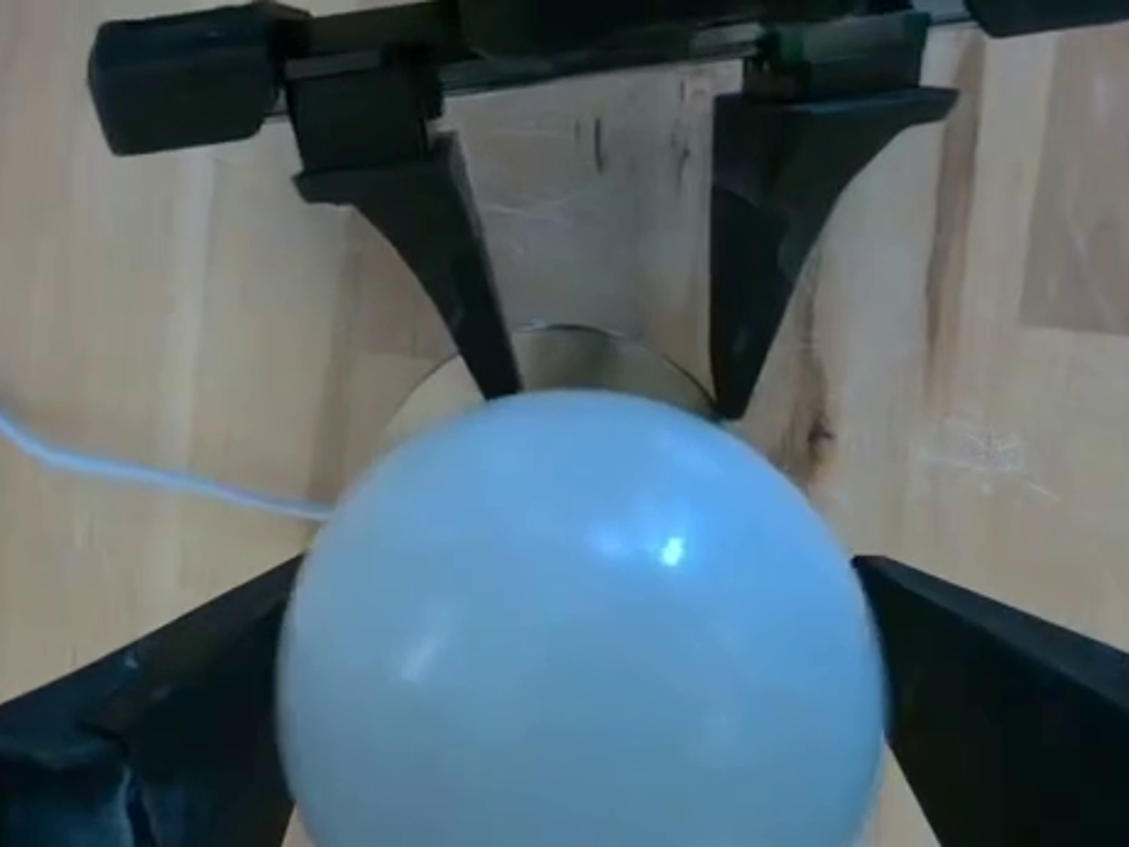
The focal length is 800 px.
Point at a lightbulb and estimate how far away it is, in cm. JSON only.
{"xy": [576, 640], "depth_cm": 7.2}
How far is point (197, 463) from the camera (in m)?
0.221
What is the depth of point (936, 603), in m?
0.085
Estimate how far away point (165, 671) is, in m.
0.070
